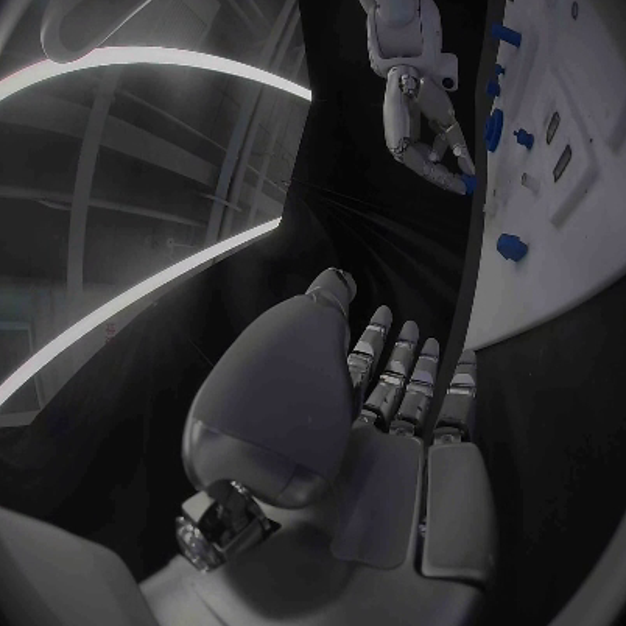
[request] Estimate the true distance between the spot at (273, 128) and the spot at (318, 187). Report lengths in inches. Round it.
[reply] The distance is about 72 in.
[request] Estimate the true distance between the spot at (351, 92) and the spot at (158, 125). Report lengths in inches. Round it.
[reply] The distance is about 66 in.
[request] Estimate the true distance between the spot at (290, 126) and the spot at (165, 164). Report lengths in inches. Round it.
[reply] The distance is about 73 in.
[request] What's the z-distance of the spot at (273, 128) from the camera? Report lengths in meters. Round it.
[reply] The camera is 2.36 m from the spot at (273, 128).
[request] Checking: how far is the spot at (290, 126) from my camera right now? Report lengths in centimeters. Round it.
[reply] Around 258 cm.
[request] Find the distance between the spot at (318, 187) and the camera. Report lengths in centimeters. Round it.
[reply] The spot at (318, 187) sits about 123 cm away.
